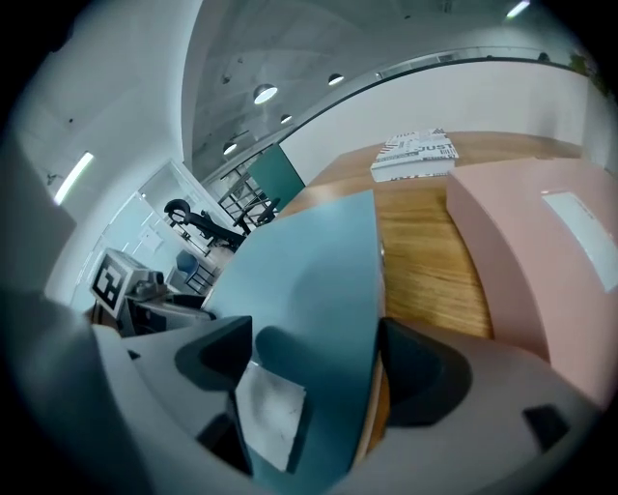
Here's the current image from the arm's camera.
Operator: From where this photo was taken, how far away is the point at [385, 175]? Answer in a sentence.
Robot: It's 27.2 centimetres away.
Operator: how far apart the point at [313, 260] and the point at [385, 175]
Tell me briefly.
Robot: Roughly 27.2 centimetres in a straight line.
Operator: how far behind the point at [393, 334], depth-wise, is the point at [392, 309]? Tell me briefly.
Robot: Close to 6.2 centimetres.
